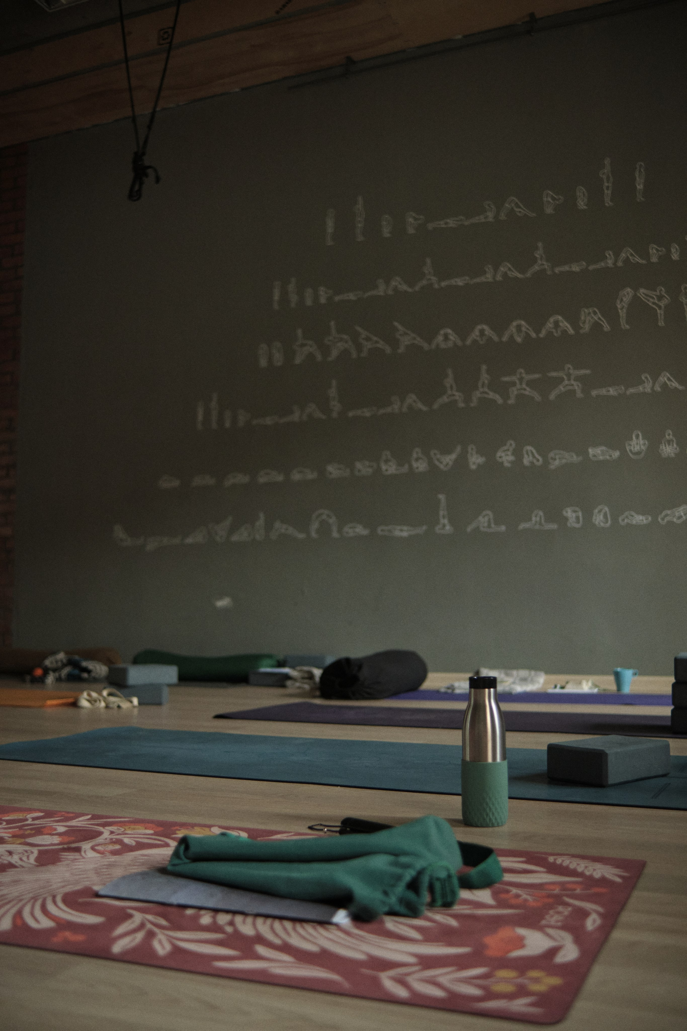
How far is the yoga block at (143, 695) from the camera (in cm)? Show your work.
Edge pixels: (115, 686), (167, 686)
Actual size ~ 21.0 cm
Size in the image = 167 - 115 = 52 px
Focal length ~ 1000 px
Depth = focal length * actual size / size in the image = 1000 * 21.0 / 52 = 403.8 cm
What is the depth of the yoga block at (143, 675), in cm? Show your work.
Edge pixels: (108, 675), (178, 674)
Actual size ~ 28.8 cm
Size in the image = sqrt((178 - 108)**2 + (675 - 674)**2) = 70 px
Depth = focal length * actual size / size in the image = 1000 * 28.8 / 70 = 411.4 cm
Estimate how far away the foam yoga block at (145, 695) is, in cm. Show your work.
Edge pixels: (116, 686), (167, 686)
Actual size ~ 21.0 cm
Size in the image = 167 - 116 = 51 px
Depth = focal length * actual size / size in the image = 1000 * 21.0 / 51 = 411.8 cm
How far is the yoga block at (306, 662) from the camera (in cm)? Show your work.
Edge pixels: (284, 661), (333, 661)
Actual size ~ 26.4 cm
Size in the image = 333 - 284 = 49 px
Depth = focal length * actual size / size in the image = 1000 * 26.4 / 49 = 538.8 cm
